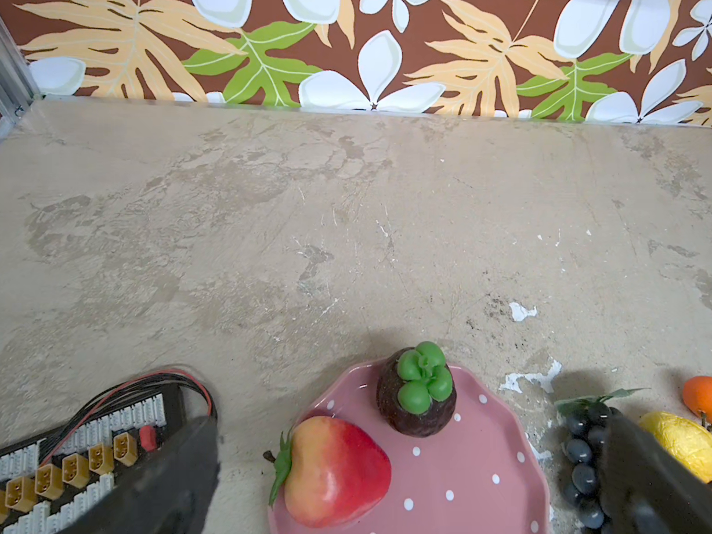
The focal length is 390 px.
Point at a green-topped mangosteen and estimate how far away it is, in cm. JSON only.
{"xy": [418, 396], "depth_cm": 27.3}
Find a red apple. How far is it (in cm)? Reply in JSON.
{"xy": [337, 474], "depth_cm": 24.3}
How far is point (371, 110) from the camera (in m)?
0.636
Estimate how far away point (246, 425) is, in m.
0.305
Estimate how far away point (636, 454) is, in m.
0.082
